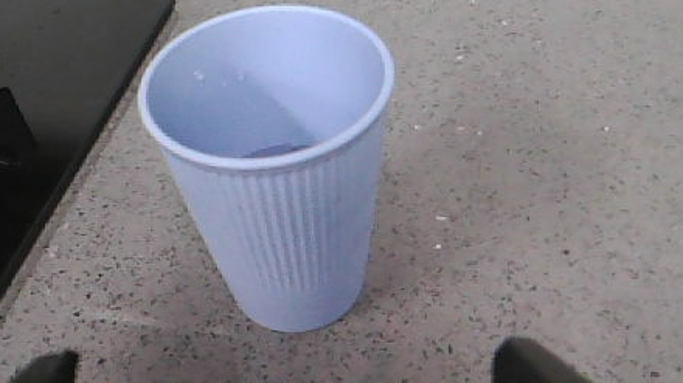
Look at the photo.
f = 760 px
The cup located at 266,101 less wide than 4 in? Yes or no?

Yes

